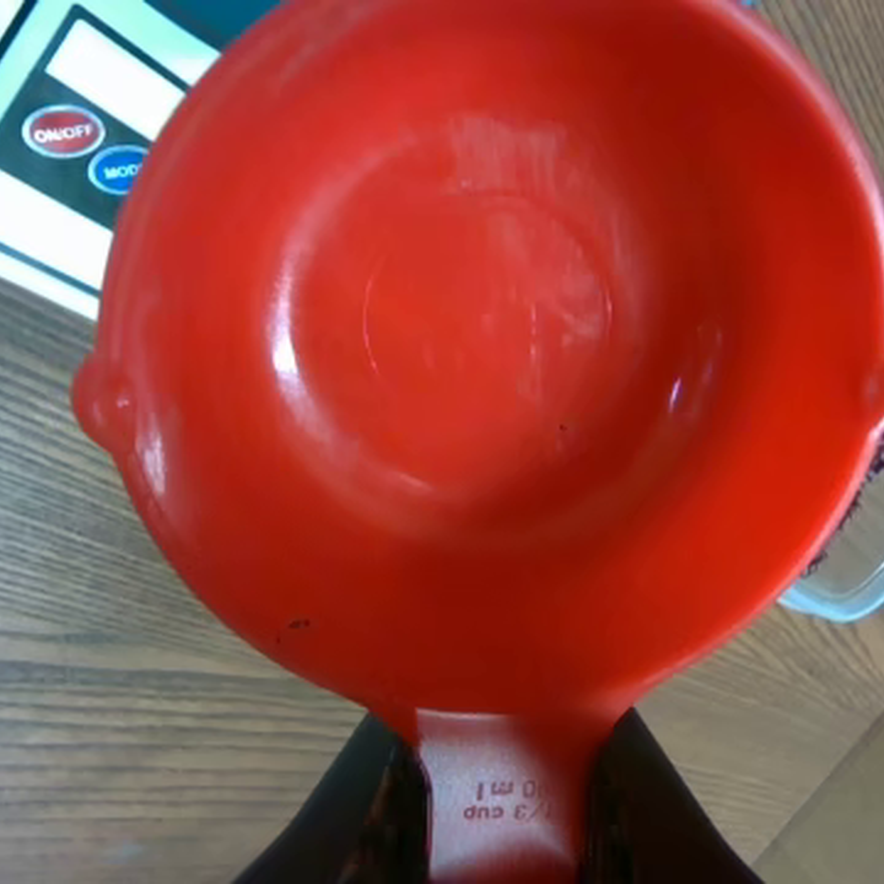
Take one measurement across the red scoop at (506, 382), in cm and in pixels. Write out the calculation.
Actual span ≈ 7.4 cm
Opposite edges: (167, 129), (781, 587)
Span in pixels = sqrt((781 - 167)^2 + (587 - 129)^2) = 766 px
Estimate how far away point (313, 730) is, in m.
0.339
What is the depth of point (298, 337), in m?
0.090
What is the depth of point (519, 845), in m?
0.075
